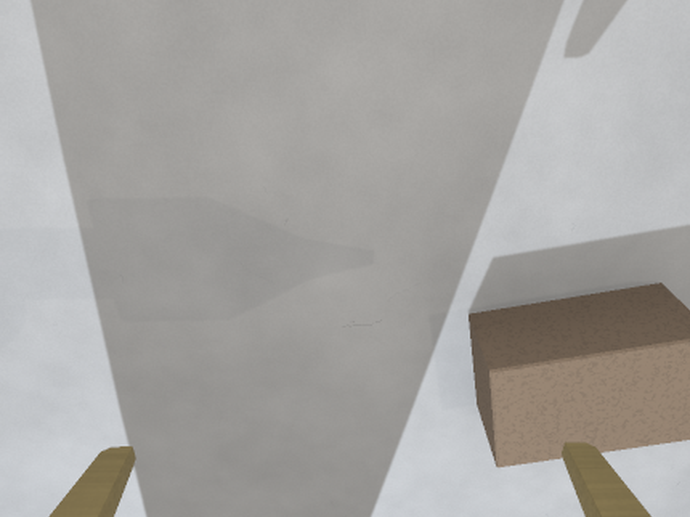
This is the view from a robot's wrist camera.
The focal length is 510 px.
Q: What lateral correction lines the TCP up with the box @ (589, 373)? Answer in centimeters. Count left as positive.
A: -8.3
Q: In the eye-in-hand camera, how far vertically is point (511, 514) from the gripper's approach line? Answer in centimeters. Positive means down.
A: +15.7
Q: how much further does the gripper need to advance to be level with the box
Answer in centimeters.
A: 5.2
